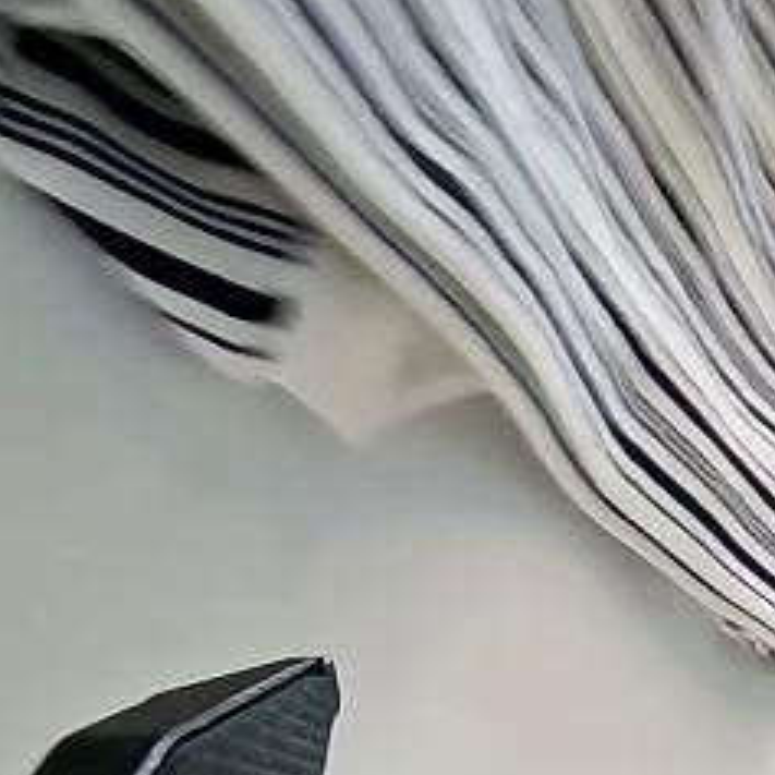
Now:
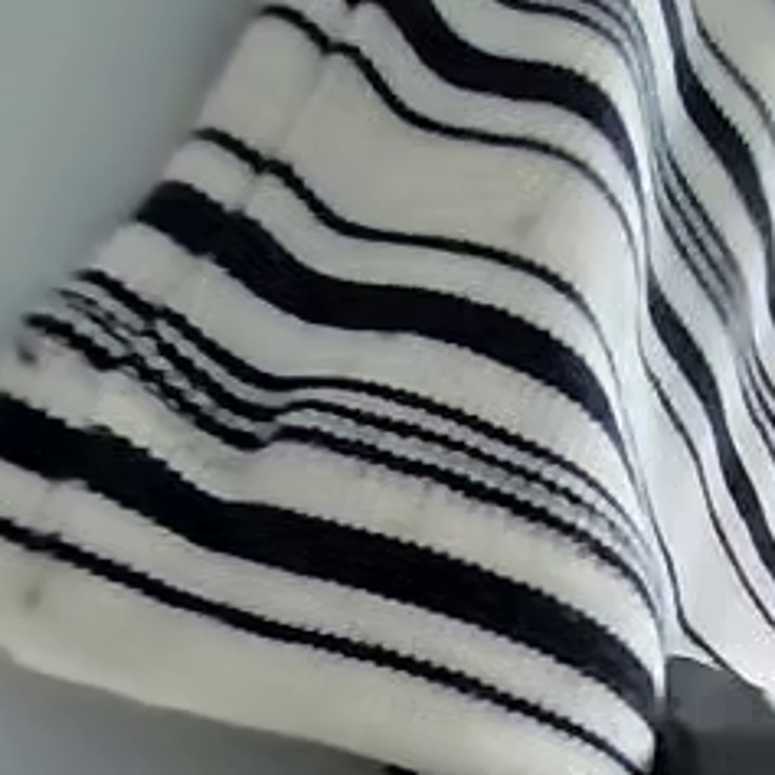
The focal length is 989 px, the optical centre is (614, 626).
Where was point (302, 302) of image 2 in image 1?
out of view
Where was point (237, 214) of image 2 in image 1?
out of view
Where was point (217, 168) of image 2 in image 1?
out of view
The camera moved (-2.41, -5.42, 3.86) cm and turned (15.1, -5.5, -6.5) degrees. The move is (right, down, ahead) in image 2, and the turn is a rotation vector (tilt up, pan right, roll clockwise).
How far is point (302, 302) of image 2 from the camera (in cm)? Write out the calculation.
Same point in image 1: out of view, so can't triangulate
Estimated depth ≈ 7.6 cm
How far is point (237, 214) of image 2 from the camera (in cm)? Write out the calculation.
Same point in image 1: out of view, so can't triangulate
Estimated depth ≈ 7.7 cm
